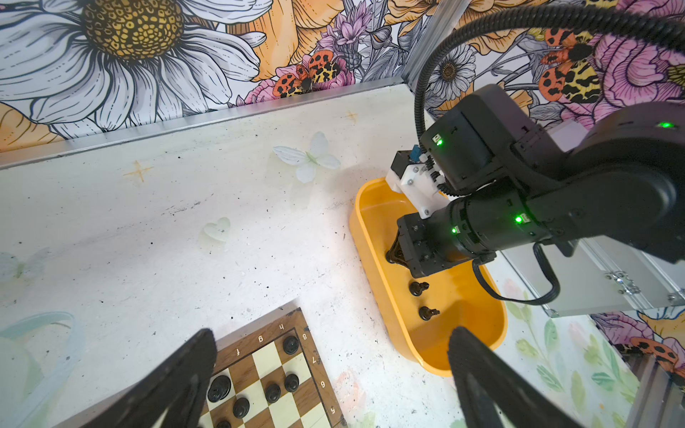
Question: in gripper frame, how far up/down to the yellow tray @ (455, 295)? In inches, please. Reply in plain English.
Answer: The gripper's vertical error to the yellow tray @ (455, 295), expressed in its own frame, is 8.0 in down.

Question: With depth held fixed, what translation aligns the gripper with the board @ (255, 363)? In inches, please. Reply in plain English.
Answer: 3.3 in left and 7.0 in down should do it.

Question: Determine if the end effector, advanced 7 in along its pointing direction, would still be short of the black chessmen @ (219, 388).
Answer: No.

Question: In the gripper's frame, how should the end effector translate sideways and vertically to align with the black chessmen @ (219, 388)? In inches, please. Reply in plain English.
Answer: To line the gripper up with the black chessmen @ (219, 388) in its own frame, it should move 4.5 in left and 7.0 in down.

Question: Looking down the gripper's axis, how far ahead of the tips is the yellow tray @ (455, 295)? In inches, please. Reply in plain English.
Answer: Still 8.7 in.

